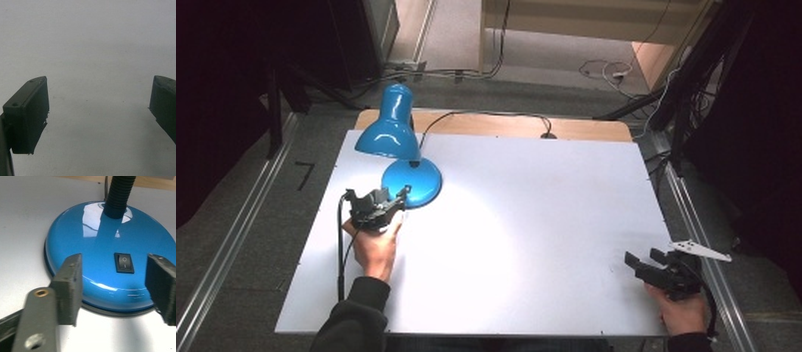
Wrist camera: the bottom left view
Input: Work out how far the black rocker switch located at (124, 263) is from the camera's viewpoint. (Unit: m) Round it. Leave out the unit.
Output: 0.14
